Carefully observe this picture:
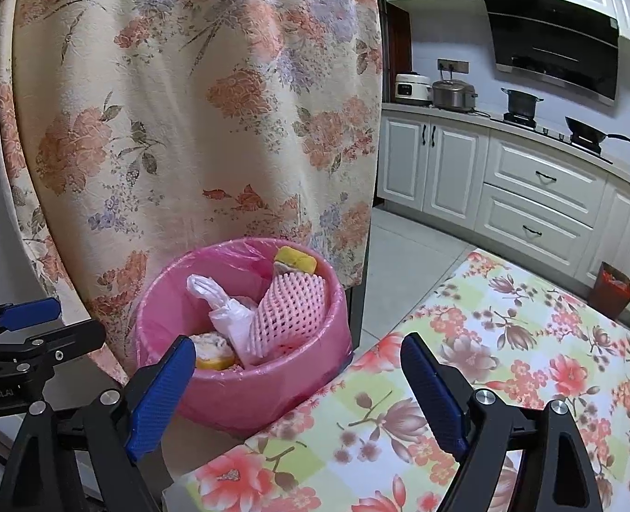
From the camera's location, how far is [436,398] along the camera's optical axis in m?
0.081

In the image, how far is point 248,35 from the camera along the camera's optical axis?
0.283 metres

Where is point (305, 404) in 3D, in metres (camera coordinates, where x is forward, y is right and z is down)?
(0.265, -0.008, 0.152)

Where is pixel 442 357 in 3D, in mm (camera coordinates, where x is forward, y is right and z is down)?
(302, 153, 120)

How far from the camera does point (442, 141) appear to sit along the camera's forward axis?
150.5cm

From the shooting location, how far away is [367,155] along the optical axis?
58.7 cm

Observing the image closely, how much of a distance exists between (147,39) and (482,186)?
1.687 m

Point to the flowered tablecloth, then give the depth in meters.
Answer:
(482, 374), 0.273 meters

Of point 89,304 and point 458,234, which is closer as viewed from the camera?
point 89,304

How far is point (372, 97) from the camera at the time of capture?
20.85 inches

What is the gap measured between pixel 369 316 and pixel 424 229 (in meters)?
0.925

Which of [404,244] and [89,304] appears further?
[404,244]

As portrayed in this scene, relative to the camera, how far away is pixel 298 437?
0.765 feet

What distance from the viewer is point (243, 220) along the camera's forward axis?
42.7cm

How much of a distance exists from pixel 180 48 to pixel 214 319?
37.9cm

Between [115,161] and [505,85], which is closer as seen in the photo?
[115,161]

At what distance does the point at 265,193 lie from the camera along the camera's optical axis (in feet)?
1.327

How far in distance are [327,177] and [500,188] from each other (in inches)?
52.76
